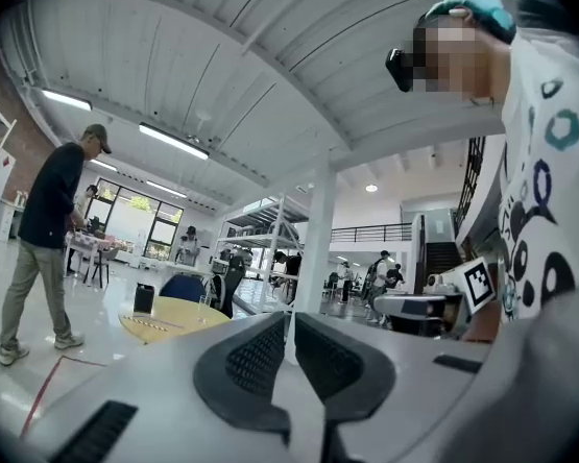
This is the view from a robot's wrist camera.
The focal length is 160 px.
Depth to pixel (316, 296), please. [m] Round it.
1.80 m
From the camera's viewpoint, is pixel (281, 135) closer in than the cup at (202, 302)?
No
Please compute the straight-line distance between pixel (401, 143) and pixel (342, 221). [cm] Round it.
720 cm
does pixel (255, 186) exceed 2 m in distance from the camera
Yes
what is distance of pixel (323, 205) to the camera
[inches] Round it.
79 in
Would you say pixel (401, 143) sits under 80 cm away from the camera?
No
